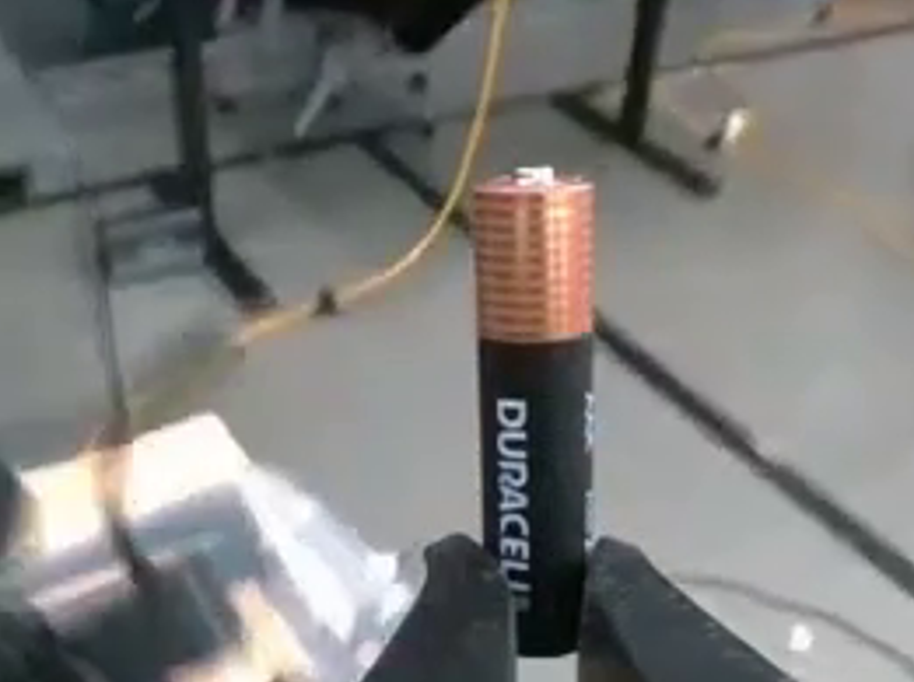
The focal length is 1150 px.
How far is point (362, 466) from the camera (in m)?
2.311
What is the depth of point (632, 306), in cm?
286.3
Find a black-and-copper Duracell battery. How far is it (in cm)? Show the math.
Pixel: (534, 204)
Endpoints: (481, 412), (593, 412)
Span in pixels = 593 - 481 = 112 px
Real span: about 1.0 cm
Distance from the camera = focal length * real span / span in pixels = 1150 * 1.0 / 112 = 10.3 cm
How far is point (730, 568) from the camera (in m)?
2.131
